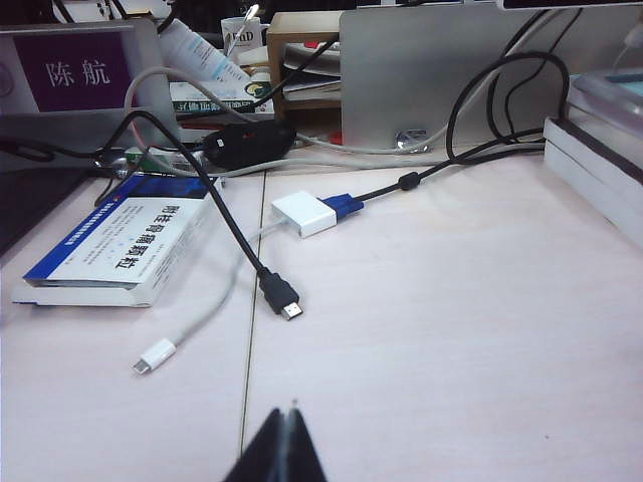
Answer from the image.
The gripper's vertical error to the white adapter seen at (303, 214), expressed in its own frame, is 10.3 cm down.
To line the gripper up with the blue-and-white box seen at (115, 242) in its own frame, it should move 17.0 cm left and 10.4 cm down.
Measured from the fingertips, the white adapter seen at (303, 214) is 33.4 cm away.
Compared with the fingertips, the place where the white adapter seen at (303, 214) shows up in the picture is higher.
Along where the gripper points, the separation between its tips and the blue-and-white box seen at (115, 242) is 26.4 cm.
